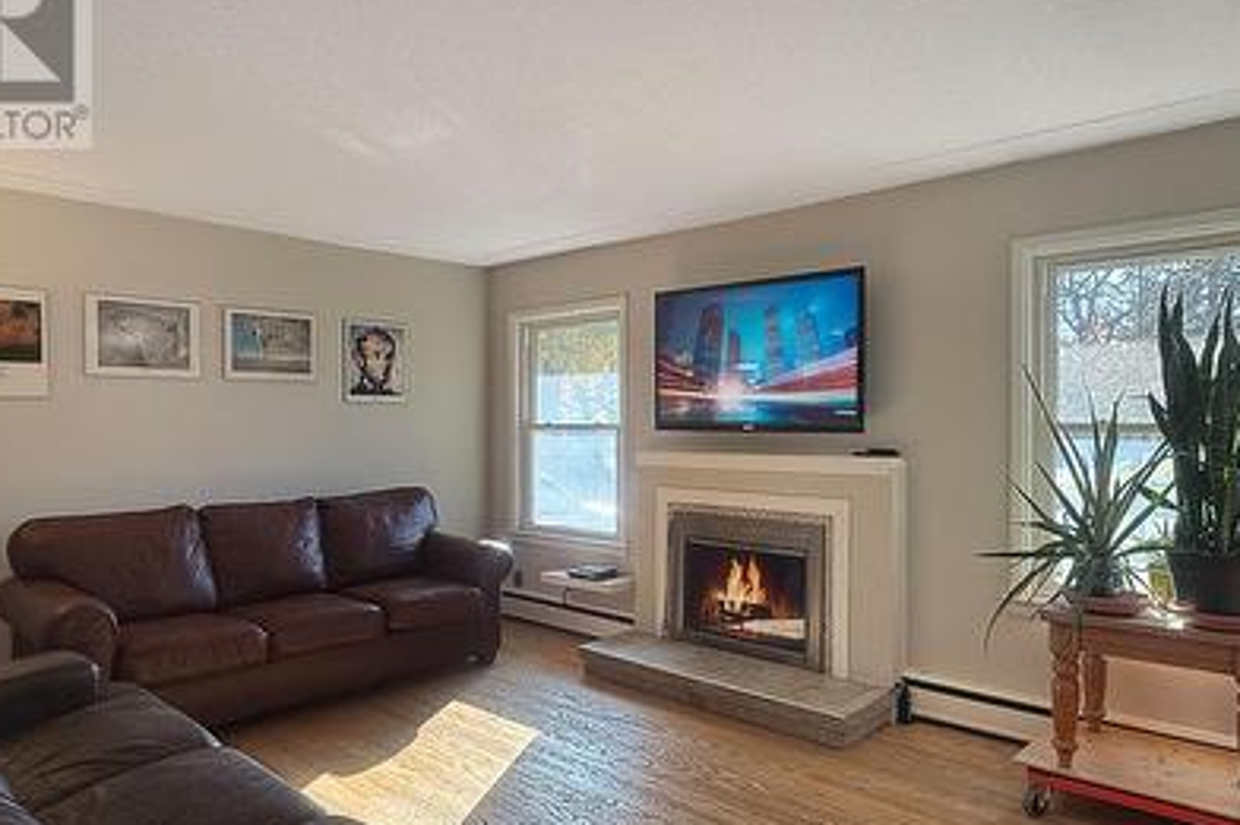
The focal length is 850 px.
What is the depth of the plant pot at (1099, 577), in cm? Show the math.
Opposite edges: (1066, 581), (1124, 581)
Physical size ≈ 18.5 cm
Apparent size = 1124 - 1066 = 58 px
Depth = focal length * physical size / apparent size = 850 * 18.5 / 58 = 271.1 cm
